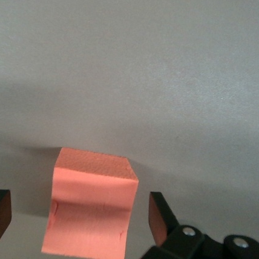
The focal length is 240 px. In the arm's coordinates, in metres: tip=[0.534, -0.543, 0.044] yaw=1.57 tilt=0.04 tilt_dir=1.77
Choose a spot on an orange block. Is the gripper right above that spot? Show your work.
Orange block: at (90, 210)
Spot straight below the gripper: (80, 205)
Offset right in the image ~ 0.006 m
Offset up in the image ~ 0.004 m
Image right, in the arm's axes = (cos(yaw), sin(yaw)) = (cos(1.57), sin(1.57)) = (0.001, 1.000)
Image up, in the arm's axes = (-sin(yaw), cos(yaw)) = (-1.000, 0.001)
Move = offset right * image right + offset up * image up = 0.006 * (0.001, 1.000) + 0.004 * (-1.000, 0.001) = (-0.004, 0.006) m
New position = tip + move = (0.534, -0.543) + (-0.004, 0.006) = (0.530, -0.537) m
Distance to move = sqrt((-0.004)**2 + 0.006**2) = 0.007 m
Lined up (within 0.02 m)? 0.007 < 0.02, so yes
